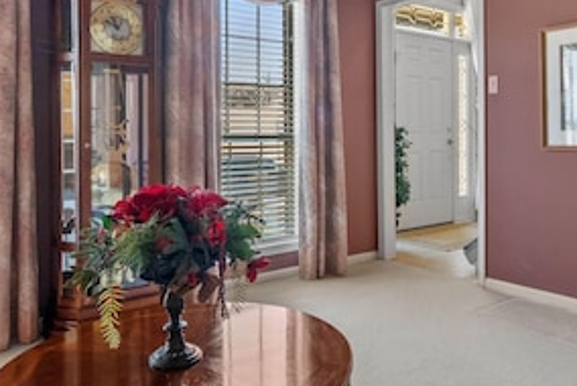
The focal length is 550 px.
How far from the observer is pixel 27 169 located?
298cm

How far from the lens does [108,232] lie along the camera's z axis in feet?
5.12

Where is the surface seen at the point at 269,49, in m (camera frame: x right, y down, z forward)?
(-0.12, -1.07, 4.08)

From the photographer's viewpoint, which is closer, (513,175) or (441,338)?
(441,338)

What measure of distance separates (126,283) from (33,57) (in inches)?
51.3

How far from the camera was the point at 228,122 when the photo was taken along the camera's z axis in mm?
3931

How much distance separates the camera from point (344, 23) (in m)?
4.31

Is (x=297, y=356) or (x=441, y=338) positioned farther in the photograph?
(x=441, y=338)

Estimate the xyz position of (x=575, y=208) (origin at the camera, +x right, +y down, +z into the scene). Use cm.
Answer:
(176, 9, 322)

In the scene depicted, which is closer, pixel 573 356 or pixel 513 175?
pixel 573 356

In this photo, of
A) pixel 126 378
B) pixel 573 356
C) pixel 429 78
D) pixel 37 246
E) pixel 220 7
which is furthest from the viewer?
pixel 429 78

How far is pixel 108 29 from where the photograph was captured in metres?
3.02

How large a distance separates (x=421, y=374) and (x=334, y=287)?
1.45m

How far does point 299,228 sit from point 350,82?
1.24 metres

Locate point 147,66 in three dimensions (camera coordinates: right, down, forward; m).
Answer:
(-0.77, -0.72, 3.15)

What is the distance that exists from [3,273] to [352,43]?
2.87 meters

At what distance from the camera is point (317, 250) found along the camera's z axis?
4.16 metres

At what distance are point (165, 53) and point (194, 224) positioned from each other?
85.5 inches

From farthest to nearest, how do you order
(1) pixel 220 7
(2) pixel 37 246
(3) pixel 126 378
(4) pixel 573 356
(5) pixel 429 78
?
(5) pixel 429 78, (1) pixel 220 7, (2) pixel 37 246, (4) pixel 573 356, (3) pixel 126 378

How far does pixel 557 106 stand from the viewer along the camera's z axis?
10.6ft

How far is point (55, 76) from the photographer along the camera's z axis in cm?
306

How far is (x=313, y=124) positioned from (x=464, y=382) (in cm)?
218

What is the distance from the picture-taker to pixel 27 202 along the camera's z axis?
2.99 metres
